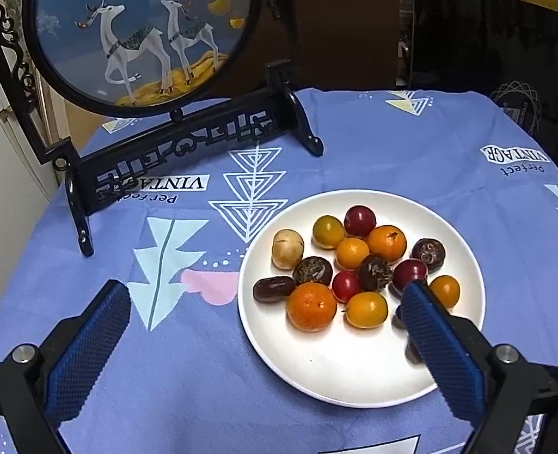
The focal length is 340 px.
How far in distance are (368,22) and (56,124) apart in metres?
1.330

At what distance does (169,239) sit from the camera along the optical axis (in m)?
0.413

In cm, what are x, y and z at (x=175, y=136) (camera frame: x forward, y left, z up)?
(44.9, 14.8, 12.7)

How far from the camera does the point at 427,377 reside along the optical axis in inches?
10.29

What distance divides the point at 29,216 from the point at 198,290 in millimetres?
1320

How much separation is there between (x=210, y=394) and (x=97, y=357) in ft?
0.770

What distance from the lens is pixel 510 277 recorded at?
0.331m

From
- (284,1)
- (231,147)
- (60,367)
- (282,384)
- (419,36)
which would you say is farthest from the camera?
(419,36)

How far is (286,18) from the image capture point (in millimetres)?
408

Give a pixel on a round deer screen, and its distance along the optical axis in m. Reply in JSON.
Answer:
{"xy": [145, 12], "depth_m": 0.314}

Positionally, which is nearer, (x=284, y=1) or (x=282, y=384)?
(x=282, y=384)

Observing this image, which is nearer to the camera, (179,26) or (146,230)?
(179,26)

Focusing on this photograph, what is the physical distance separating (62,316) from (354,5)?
116.2 cm

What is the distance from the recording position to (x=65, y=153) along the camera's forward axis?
1.223ft

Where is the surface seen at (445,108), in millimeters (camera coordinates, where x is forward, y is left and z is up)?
(577, -334, 227)

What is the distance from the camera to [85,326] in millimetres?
81

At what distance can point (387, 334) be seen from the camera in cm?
30.8

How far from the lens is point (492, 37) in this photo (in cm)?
86.0
